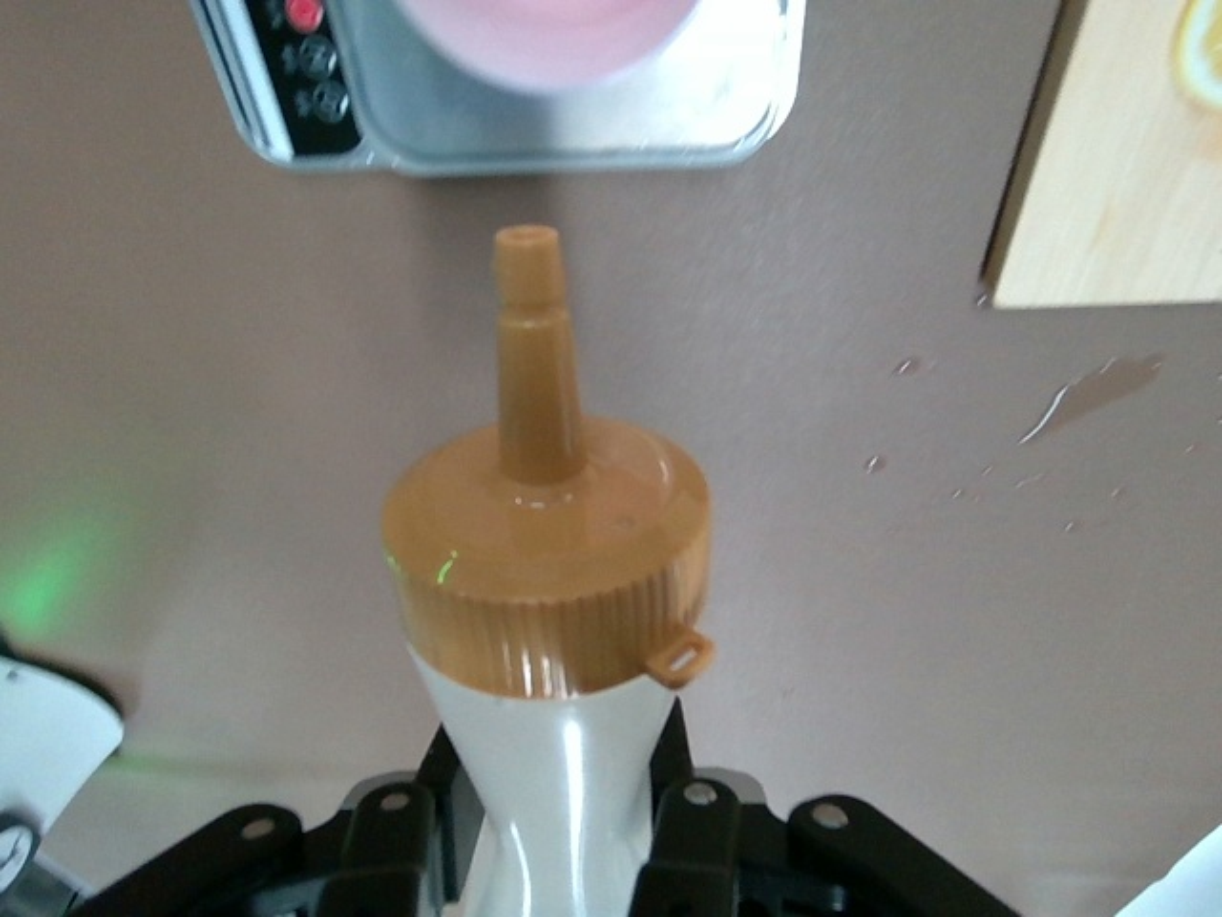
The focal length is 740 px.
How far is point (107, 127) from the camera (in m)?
0.29
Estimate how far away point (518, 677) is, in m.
0.11
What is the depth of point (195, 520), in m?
0.44
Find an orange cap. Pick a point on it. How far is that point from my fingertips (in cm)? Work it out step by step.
Where the fingertips would meet: pixel (566, 730), depth ≈ 16.4 cm
Orange cap: pixel (545, 535), depth ≈ 11.0 cm
Forward = object depth - fingertip depth = 11.0 - 16.4 = -5.4 cm
Right of the fingertips ≈ 0.0 cm
Down from the fingertips ≈ -4.9 cm
Distance = √(forward² + right² + down²) = √((-5.4)² + 0.0² + (-4.9)²) = 7.3 cm
